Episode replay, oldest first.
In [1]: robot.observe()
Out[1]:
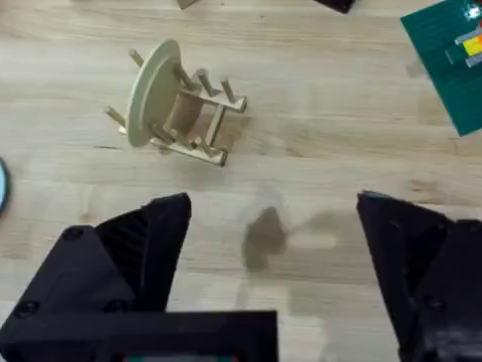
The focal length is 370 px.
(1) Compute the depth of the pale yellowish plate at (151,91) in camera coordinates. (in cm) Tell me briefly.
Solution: Depth: 34.7 cm.
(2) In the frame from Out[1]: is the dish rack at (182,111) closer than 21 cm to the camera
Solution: no
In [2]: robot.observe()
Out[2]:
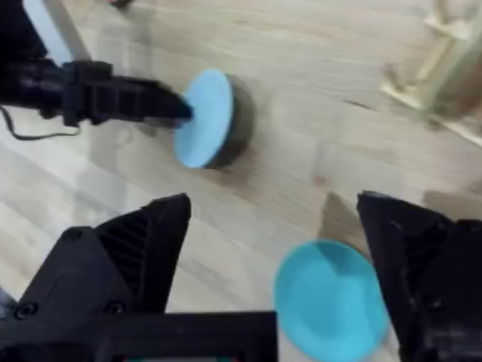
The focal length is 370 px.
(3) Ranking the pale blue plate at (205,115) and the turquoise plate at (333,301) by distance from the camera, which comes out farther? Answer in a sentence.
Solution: I think the pale blue plate.
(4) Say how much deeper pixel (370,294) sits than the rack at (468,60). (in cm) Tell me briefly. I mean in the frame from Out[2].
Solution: 11.4 cm.
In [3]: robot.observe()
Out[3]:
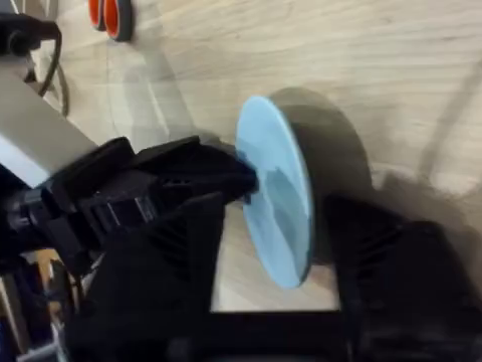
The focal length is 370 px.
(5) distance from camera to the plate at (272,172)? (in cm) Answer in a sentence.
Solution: It's roughly 21.7 cm from the lens.
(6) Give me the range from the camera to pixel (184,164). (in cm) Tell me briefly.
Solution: Close to 25.6 cm.
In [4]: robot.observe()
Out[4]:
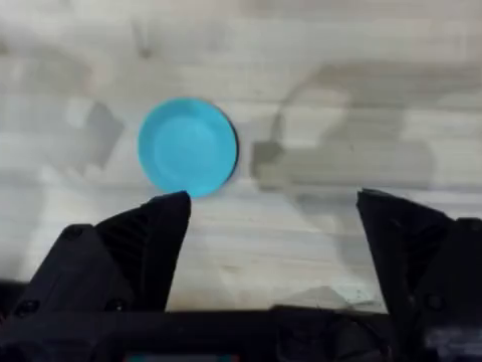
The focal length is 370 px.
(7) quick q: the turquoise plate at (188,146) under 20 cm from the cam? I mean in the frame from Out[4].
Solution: no
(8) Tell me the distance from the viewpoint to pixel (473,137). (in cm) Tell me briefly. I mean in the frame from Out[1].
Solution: 39.3 cm, roughly.
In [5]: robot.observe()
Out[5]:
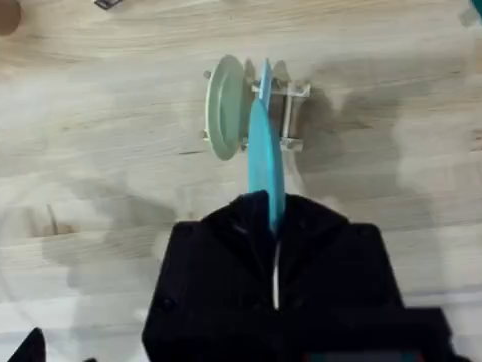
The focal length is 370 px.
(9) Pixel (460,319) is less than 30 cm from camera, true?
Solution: no
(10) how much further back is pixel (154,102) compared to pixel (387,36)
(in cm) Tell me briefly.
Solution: About 6.4 cm further away.
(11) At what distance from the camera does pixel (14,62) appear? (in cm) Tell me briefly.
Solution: Somewhere near 52.1 cm.
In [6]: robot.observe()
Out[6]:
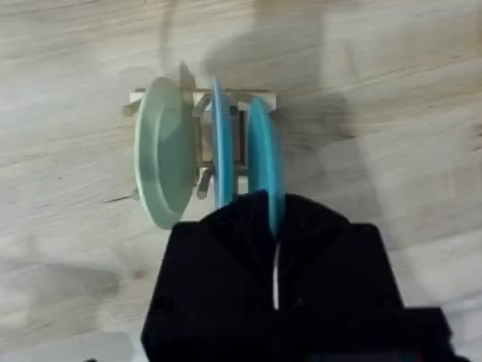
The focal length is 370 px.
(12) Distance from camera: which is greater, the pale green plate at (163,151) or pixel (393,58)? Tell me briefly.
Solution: pixel (393,58)
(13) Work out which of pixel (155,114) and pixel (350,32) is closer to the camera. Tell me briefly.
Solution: Pixel (155,114), by the look of it.
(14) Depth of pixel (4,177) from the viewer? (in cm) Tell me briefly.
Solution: Around 35.9 cm.
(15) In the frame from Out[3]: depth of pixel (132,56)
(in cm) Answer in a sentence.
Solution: I'd estimate 37.2 cm.
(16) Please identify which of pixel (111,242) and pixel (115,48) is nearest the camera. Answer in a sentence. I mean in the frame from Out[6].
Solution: Pretty sure it's pixel (115,48).
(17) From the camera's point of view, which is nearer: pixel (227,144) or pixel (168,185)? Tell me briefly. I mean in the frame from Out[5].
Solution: Pixel (227,144), I think.
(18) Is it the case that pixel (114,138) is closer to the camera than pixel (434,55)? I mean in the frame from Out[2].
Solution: no
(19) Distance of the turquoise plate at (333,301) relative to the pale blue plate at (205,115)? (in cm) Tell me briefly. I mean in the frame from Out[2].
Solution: 24.2 cm
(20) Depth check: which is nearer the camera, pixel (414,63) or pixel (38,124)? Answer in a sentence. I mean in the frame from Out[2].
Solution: I'd say pixel (414,63).
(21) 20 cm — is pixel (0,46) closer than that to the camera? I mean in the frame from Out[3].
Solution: no
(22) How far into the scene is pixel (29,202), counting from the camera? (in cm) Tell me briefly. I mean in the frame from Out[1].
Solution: About 45.2 cm.
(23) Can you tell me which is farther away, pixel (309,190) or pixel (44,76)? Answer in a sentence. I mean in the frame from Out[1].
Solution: Pixel (44,76) is more distant.
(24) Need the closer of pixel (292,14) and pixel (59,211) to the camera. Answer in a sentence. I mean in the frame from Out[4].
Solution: The closer one is pixel (292,14).
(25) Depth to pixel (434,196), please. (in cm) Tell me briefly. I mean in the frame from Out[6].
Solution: Looks like 36.9 cm.
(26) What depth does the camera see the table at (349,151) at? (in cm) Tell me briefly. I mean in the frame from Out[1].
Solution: 41.0 cm.
